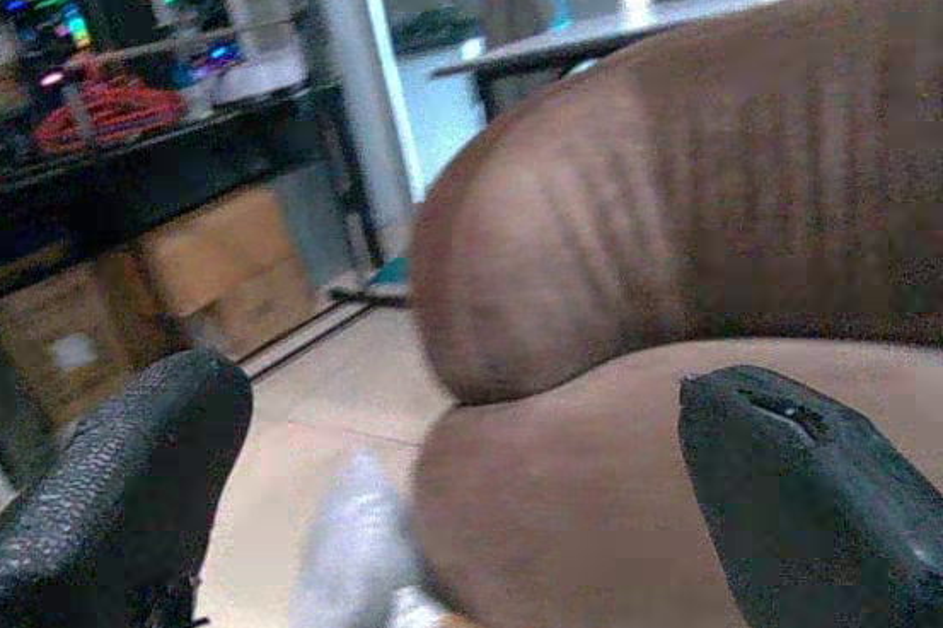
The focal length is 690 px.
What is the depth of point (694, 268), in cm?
80.5
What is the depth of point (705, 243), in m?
0.794
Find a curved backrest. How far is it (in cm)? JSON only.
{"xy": [735, 178], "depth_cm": 77.1}
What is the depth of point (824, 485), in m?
0.069
